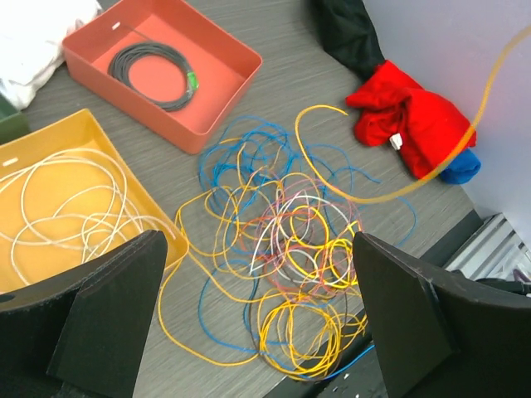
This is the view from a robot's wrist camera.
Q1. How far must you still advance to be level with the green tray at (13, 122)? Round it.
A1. 19 centimeters.

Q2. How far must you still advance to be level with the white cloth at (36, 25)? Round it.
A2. 32 centimeters.

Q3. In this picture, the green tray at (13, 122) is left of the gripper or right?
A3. Left.

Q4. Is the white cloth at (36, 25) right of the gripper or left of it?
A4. Left.

